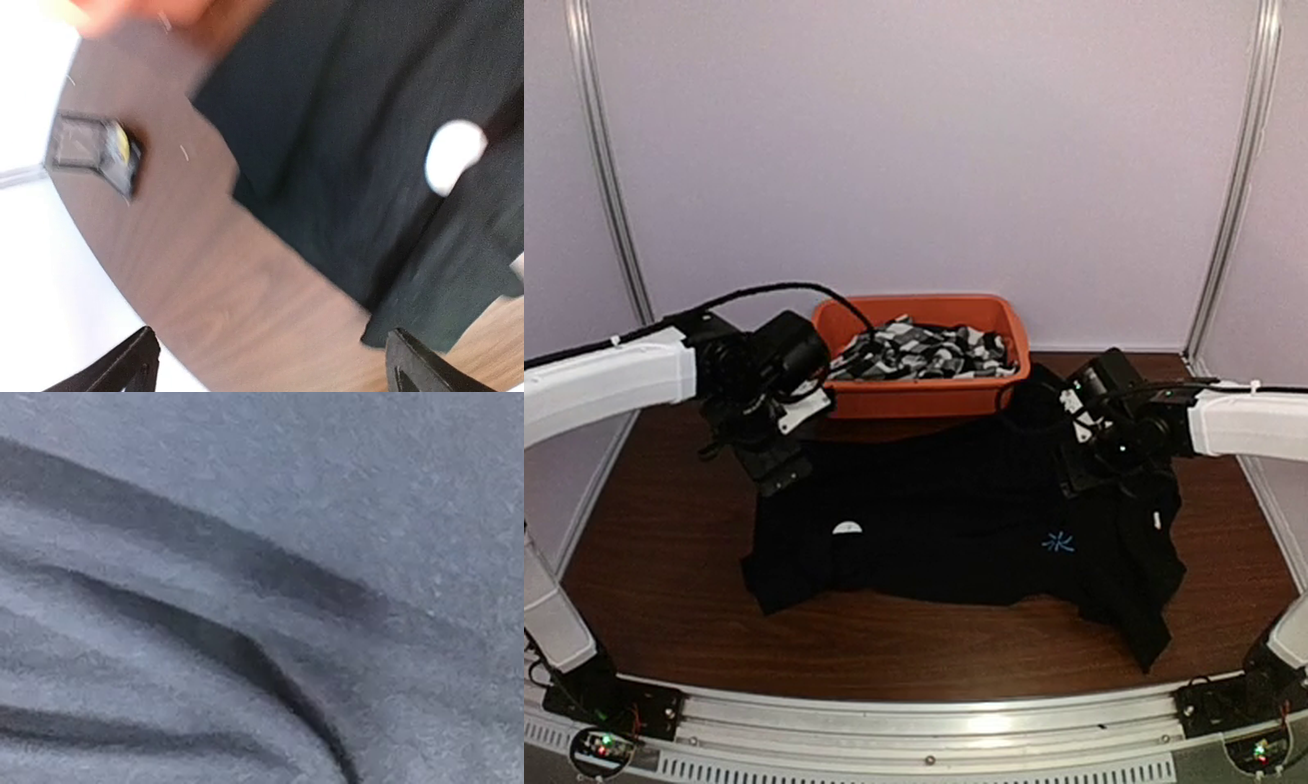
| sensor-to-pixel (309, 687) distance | 17.8 cm |
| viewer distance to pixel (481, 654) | 17.2 cm |
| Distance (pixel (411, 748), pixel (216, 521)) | 8.2 cm |
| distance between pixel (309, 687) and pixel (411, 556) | 4.5 cm |
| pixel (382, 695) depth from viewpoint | 17.5 cm |
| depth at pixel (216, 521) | 18.5 cm |
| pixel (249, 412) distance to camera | 18.4 cm |
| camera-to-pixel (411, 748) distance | 17.4 cm |
